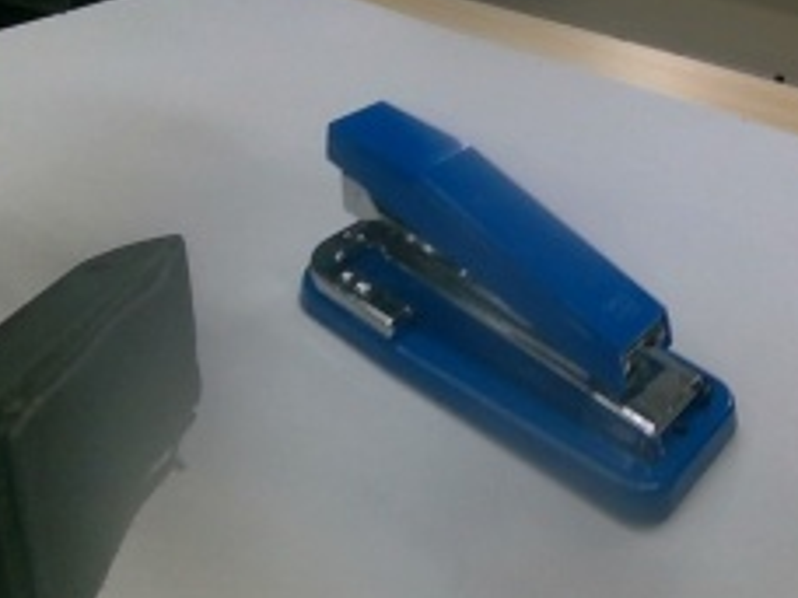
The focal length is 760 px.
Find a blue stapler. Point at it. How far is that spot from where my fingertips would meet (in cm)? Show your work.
Where the fingertips would meet: pixel (531, 274), depth ≈ 11.2 cm
Blue stapler: pixel (460, 285), depth ≈ 21.6 cm
Forward = object depth - fingertip depth = 21.6 - 11.2 = 10.4 cm
Right of the fingertips ≈ -1.2 cm
Down from the fingertips ≈ 1.1 cm
Total distance = √(forward² + right² + down²) = √(10.4² + (-1.2)² + 1.1²) = 10.5 cm
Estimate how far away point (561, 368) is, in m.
0.196
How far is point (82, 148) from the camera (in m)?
0.334
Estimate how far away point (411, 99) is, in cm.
37.3
